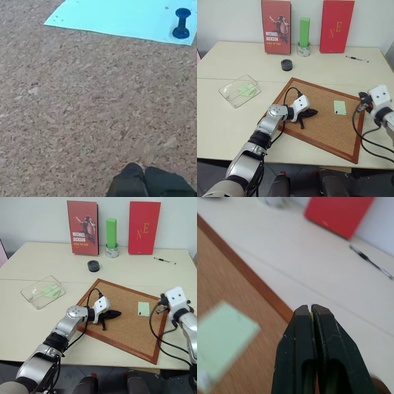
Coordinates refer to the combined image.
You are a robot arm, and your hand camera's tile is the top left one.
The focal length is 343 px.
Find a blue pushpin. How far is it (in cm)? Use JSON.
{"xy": [183, 24], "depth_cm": 15.4}
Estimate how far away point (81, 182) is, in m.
0.110
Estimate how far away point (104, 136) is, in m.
0.122
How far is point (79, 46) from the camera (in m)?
0.159
